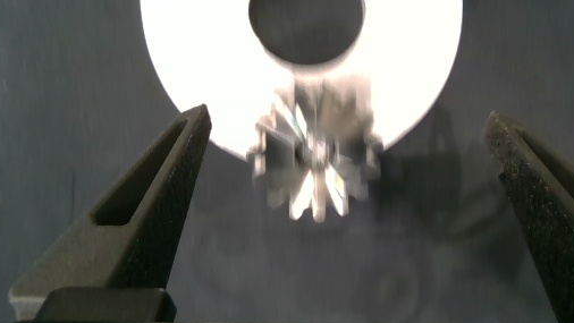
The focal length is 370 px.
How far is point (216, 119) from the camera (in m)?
0.161
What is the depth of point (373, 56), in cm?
16.3
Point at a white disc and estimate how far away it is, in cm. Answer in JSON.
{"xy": [218, 69], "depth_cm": 15.7}
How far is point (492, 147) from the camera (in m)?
0.120
